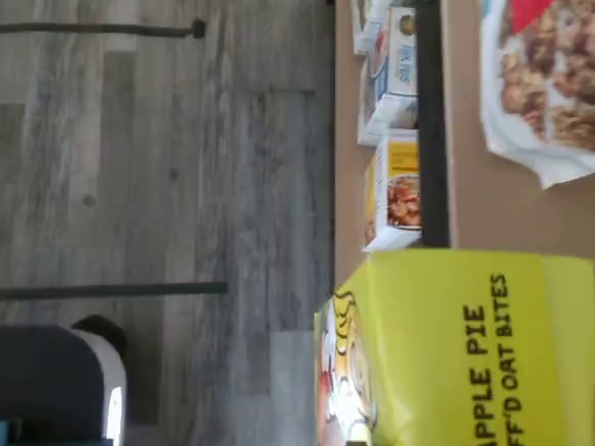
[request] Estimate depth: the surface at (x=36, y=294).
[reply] approx. 101.0 cm
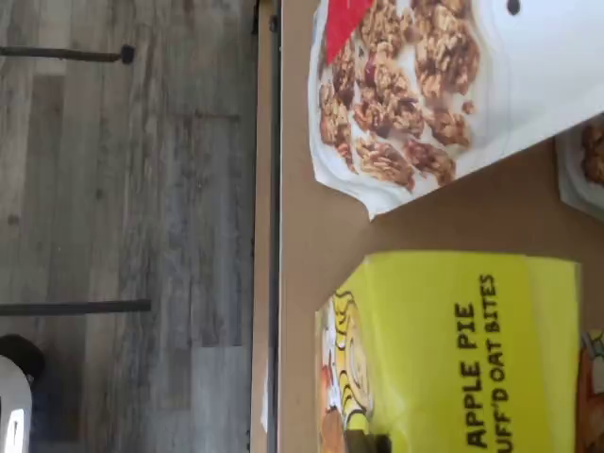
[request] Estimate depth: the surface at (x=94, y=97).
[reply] approx. 105.0 cm
